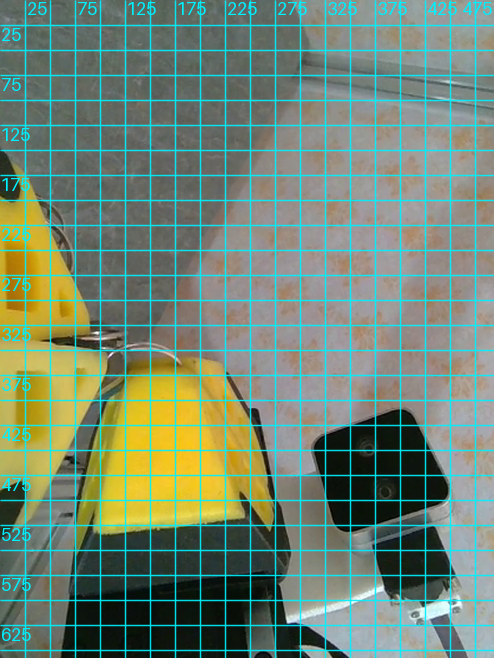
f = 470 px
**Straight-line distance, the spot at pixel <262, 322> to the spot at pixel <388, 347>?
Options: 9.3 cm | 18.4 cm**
18.4 cm

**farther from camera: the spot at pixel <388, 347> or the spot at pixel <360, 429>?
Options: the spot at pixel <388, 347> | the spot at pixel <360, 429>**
the spot at pixel <388, 347>

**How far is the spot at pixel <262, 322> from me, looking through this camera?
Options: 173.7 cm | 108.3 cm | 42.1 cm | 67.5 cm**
67.5 cm

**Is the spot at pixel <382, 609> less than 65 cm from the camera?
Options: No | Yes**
Yes

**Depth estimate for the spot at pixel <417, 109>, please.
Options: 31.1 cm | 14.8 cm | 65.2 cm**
65.2 cm

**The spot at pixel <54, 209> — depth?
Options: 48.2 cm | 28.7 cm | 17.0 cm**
48.2 cm

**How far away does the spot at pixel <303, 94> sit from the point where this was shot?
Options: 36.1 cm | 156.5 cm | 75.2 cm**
75.2 cm

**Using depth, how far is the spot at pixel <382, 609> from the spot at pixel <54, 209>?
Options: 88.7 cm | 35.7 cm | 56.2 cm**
56.2 cm

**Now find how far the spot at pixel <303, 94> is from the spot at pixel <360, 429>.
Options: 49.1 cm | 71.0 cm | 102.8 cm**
71.0 cm

